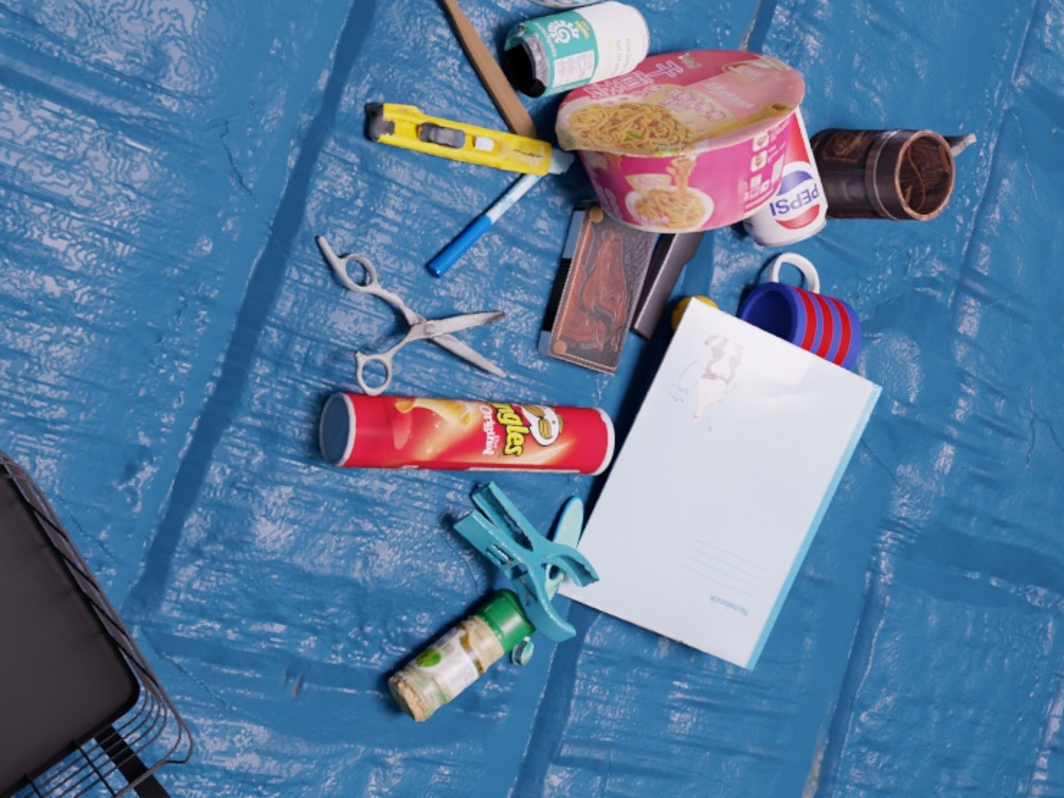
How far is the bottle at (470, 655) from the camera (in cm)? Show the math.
Edge pixels: (400, 707), (523, 611)
True size parallel to the image plane ≈ 11.3 cm
Size in pixels = √((523 - 400)² + (707 - 611)²) = 156 px
Focal length ≈ 1320 px
Distance from the camera = focal length · true size / size in pixels = 1320 · 11.3 / 156 = 95.6 cm
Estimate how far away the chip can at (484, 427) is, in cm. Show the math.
Edge pixels: (317, 429), (614, 437)
True size parallel to the image plane ≈ 21.2 cm
Size in pixels = √((614 - 317)² + (437 - 429)²) = 297 px
Distance from the camera = focal length · true size / size in pixels = 1320 · 21.2 / 297 = 94.2 cm
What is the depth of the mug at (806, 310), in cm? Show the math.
Edge pixels: (744, 290), (861, 344)
True size parallel to the image plane ≈ 10.8 cm
Size in pixels = √((861 - 744)² + (344 - 290)²) = 129 px
Distance from the camera = focal length · true size / size in pixels = 1320 · 10.8 / 129 = 110.5 cm
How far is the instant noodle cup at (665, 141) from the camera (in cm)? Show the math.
Edge pixels: (557, 141), (789, 141)
True size parallel to the image plane ≈ 17.0 cm
Size in pixels = 789 - 557 = 232 px
Distance from the camera = focal length · true size / size in pixels = 1320 · 17.0 / 232 = 96.7 cm
